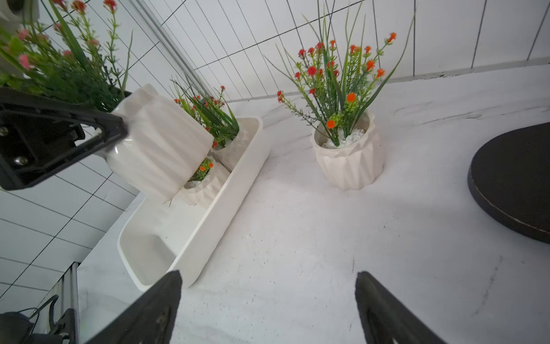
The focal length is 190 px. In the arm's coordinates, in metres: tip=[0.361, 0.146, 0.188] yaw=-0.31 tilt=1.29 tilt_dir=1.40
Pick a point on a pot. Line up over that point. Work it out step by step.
Pot: at (352, 165)
Going straight down, the gripper lands at: (340, 335)
Offset right in the picture ≈ 0.068 m
Offset up in the picture ≈ 0.150 m
Picture right, in the arm's axes = (cos(yaw), sin(yaw)) = (cos(-0.31), sin(-0.31)) = (0.952, -0.305)
Picture up, in the arm's axes = (-sin(yaw), cos(yaw)) = (0.305, 0.952)
Move = offset right · picture right + offset up · picture up = 0.068 · (0.952, -0.305) + 0.150 · (0.305, 0.952) = (0.110, 0.122) m
New position = tip + move = (0.361, 0.146) + (0.110, 0.122) = (0.471, 0.268) m
Length of the move = √(0.110² + 0.122²) = 0.164 m
Lined up to begin with (within 0.02 m)? 0.164 ≥ 0.02, so no
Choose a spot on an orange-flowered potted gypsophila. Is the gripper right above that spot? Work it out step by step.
Orange-flowered potted gypsophila: at (339, 91)
Going straight down, the gripper lands at: (340, 335)
Offset right in the picture ≈ 0.076 m
Offset up in the picture ≈ 0.182 m
Picture right, in the arm's axes = (cos(yaw), sin(yaw)) = (cos(-0.31), sin(-0.31)) = (0.952, -0.305)
Picture up, in the arm's axes = (-sin(yaw), cos(yaw)) = (0.305, 0.952)
Move = offset right · picture right + offset up · picture up = 0.076 · (0.952, -0.305) + 0.182 · (0.305, 0.952) = (0.128, 0.150) m
New position = tip + move = (0.361, 0.146) + (0.128, 0.150) = (0.489, 0.296) m
Length of the move = √(0.128² + 0.150²) = 0.197 m
Lined up (within 0.02 m)? 0.197 ≥ 0.02, so no
